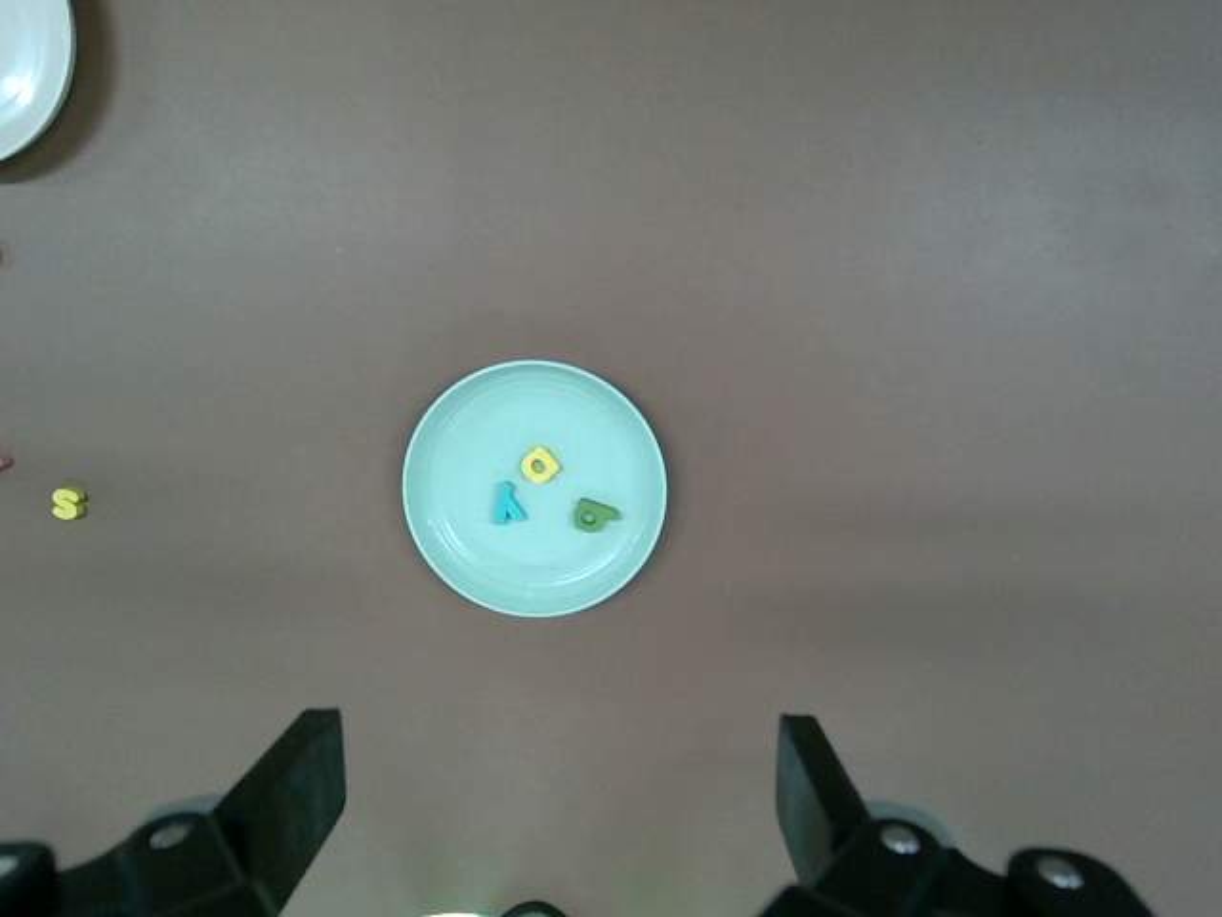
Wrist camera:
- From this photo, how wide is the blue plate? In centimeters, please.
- Something like 19.7 cm.
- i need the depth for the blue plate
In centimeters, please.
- I'd say 58.4 cm.
